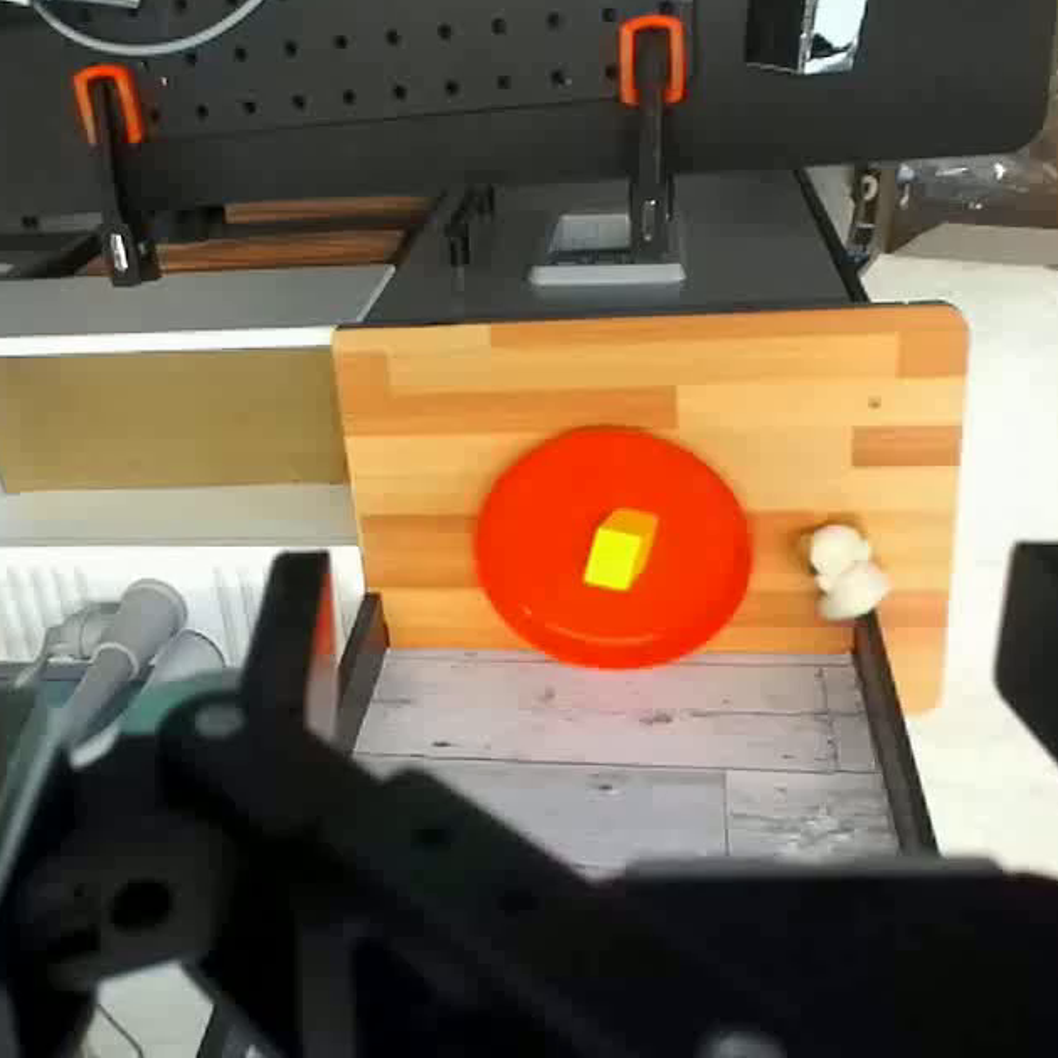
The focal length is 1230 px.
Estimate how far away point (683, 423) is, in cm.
80.4
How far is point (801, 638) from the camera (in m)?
0.848
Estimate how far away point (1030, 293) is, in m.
1.267
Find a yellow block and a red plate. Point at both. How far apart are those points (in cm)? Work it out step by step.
Yellow block: pixel (621, 547), depth: about 81.6 cm
Red plate: pixel (540, 545), depth: about 85.2 cm
Gap across the image: about 5.1 cm
Depth gap = 85.2 - 81.6 = 3.6 cm
Total distance = sqrt(gap across the image^2 + depth gap^2) = sqrt(5.1^2 + 3.6^2) = 6.2 cm
